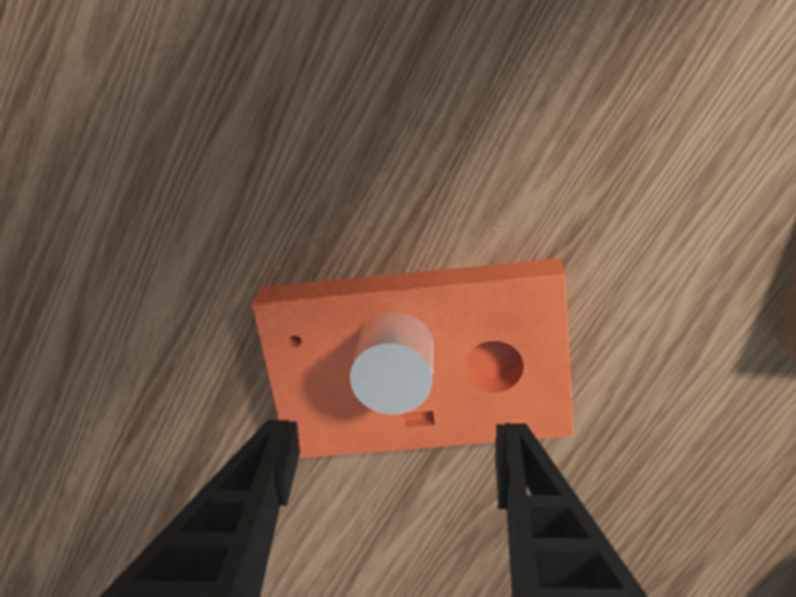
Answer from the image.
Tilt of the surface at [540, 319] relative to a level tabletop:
0 degrees
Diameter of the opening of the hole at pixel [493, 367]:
0.02 meters
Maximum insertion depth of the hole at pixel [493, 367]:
0.01 meters
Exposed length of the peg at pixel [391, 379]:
0.02 meters
